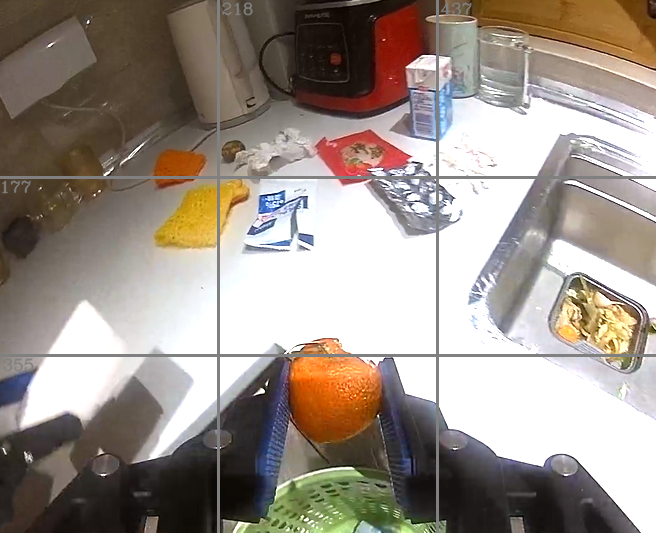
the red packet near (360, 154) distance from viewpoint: 46.9 cm
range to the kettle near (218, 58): 55.1 cm
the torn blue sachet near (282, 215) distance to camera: 40.1 cm
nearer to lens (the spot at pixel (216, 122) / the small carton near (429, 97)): The small carton near (429, 97)
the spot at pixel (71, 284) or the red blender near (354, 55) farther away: The red blender near (354, 55)
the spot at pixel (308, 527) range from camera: 44.7 cm
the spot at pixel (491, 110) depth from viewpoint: 51.7 cm
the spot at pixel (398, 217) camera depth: 38.0 cm
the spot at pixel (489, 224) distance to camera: 34.8 cm
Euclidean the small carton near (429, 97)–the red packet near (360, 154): 11.9 cm
